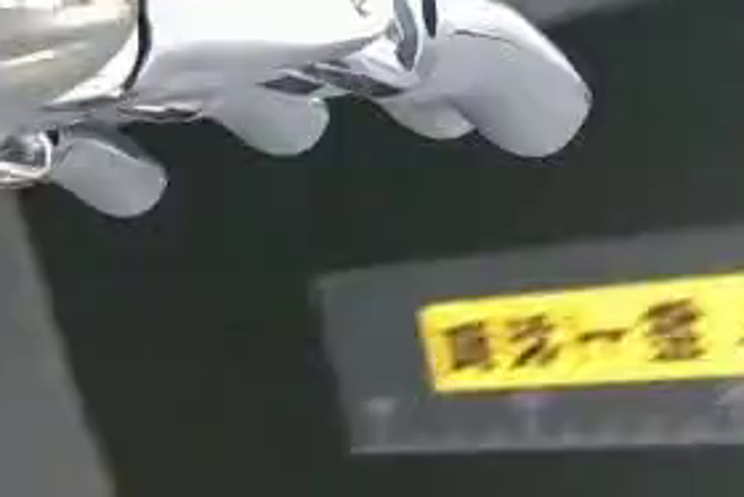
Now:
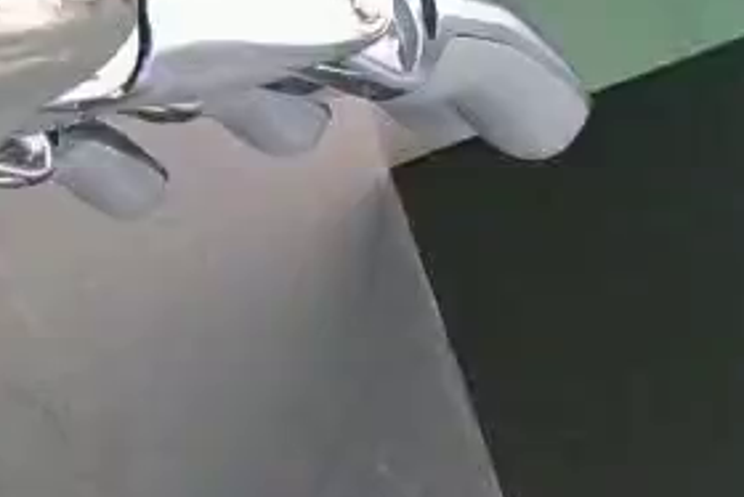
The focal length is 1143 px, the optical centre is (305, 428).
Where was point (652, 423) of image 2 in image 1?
[216, 407]
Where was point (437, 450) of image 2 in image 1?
[35, 418]
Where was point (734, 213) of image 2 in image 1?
[275, 236]
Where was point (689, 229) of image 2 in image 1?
[241, 245]
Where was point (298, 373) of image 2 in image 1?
out of view
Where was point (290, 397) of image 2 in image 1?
out of view
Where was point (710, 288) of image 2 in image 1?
[258, 297]
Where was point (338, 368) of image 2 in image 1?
out of view
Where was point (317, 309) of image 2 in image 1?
out of view
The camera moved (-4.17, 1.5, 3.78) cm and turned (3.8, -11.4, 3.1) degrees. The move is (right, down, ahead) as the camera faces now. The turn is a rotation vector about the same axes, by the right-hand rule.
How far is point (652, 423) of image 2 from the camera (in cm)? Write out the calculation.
Same point in image 1: (216, 407)
Lens distortion: small
Without the rotation = (216, 407) rotated by (-3.8, 11.4, -3.1) degrees = (445, 482)
Disparity in x = 445 - 652 = -207 px
Pixels from centre = 445 - 305 = 140 px
Depth = (focal length × move right - pixels from centre × move ahead) / disparity = (1143 × (-4.17) - 140 × 3.78) / (-207) = (-4766.31 - 529.2) / (-207) = -5295.51 / (-207) = 25.6 cm
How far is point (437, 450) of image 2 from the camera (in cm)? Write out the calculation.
Same point in image 1: (35, 418)
Lens distortion: small
Without the rotation = (35, 418) rotated by (-3.8, 11.4, -3.1) degrees = (269, 502)
Disparity in x = 269 - 437 = -168 px
Pixels from centre = 269 - 305 = -36 px
Depth = (focal length × move right - pixels from centre × move ahead) / disparity = (1143 × (-4.17) - (-36) × 3.78) / (-168) = (-4766.31 - (-136.08)) / (-168) = -4630.23 / (-168) = 27.6 cm
